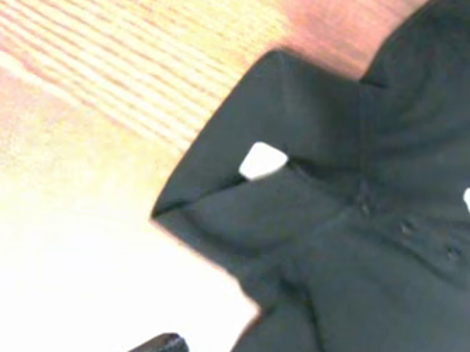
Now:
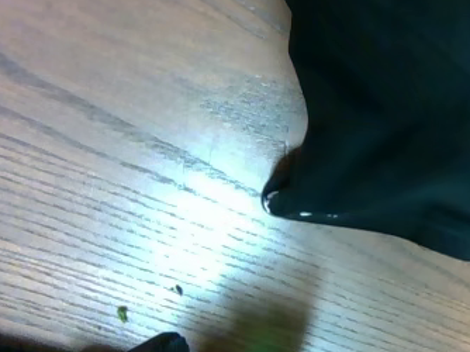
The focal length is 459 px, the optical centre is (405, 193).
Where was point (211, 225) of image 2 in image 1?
out of view
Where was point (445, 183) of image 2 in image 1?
out of view
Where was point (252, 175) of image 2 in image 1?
out of view
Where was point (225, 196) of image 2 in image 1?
out of view
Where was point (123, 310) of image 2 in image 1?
out of view
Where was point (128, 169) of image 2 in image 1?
out of view
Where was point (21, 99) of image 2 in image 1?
out of view
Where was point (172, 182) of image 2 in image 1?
out of view
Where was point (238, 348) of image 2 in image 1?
out of view
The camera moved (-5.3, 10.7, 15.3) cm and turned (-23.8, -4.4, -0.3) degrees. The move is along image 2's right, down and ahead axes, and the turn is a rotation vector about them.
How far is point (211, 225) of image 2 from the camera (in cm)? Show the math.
Same point in image 1: out of view, so can't triangulate
Estimated depth ~ 25.1 cm
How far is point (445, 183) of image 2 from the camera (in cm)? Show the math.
Same point in image 1: out of view, so can't triangulate
Estimated depth ~ 24.9 cm
